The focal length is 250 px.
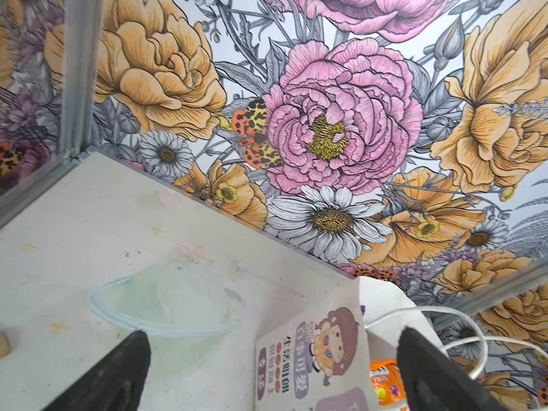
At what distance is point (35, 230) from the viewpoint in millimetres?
431

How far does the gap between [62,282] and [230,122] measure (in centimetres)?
39.6

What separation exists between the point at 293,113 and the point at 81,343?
50.9 centimetres

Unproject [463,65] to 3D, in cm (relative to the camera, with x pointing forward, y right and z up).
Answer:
(45.4, 34.2, 23.6)

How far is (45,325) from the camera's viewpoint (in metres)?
0.367

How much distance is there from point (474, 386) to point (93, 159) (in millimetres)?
694

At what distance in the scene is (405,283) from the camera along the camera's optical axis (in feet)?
2.727

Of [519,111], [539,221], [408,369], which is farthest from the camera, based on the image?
[539,221]

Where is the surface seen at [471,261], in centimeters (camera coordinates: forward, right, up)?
(74.6, 57.8, -15.2)

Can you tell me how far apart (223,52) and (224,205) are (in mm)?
351

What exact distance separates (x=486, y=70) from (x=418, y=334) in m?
0.566

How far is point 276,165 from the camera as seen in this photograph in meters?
0.605

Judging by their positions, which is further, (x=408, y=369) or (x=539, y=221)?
(x=539, y=221)

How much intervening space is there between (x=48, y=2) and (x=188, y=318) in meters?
0.518

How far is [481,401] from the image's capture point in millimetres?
63

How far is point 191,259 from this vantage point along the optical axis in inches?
21.55

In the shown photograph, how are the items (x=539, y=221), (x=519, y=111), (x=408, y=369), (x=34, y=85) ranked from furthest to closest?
(x=539, y=221) > (x=519, y=111) > (x=34, y=85) > (x=408, y=369)

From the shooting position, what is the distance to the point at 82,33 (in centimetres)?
45.2

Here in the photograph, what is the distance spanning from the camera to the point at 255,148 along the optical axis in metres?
0.583

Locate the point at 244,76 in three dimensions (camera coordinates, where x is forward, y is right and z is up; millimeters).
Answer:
(494, -58, 235)

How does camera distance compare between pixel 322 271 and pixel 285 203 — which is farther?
pixel 322 271

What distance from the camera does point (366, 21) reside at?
426 mm
